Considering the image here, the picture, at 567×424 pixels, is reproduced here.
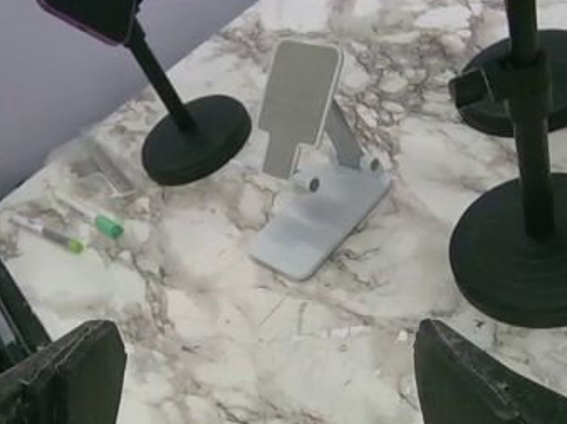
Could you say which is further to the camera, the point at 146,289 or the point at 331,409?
the point at 146,289

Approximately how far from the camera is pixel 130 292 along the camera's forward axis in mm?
529

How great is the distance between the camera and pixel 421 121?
0.53 m

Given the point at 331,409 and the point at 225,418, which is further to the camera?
the point at 225,418

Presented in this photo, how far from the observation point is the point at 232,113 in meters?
0.62

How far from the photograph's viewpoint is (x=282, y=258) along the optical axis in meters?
0.48

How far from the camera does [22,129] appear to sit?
765 millimetres

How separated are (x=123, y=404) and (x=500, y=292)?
263mm

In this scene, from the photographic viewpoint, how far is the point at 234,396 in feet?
1.37

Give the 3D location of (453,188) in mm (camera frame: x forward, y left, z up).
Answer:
(469, -121, 16)

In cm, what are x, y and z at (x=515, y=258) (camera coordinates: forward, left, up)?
(38.5, -13.7, -2.8)

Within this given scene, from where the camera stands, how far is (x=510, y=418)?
0.281 feet

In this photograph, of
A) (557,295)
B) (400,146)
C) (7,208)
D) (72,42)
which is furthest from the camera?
(72,42)

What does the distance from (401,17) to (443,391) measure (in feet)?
1.93

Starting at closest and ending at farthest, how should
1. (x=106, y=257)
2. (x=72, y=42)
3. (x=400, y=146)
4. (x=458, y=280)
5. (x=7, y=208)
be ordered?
(x=458, y=280)
(x=400, y=146)
(x=106, y=257)
(x=7, y=208)
(x=72, y=42)

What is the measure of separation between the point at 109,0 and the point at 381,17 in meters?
0.30

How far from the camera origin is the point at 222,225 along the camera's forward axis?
54.2 centimetres

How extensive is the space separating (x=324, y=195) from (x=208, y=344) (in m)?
0.14

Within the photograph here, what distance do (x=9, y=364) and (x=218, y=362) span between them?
19.7 centimetres

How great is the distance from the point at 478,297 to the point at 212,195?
267mm

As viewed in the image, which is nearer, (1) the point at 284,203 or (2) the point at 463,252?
(2) the point at 463,252

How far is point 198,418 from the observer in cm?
41.6

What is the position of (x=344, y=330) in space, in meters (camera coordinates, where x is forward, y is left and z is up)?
(0.420, -0.039, -0.077)
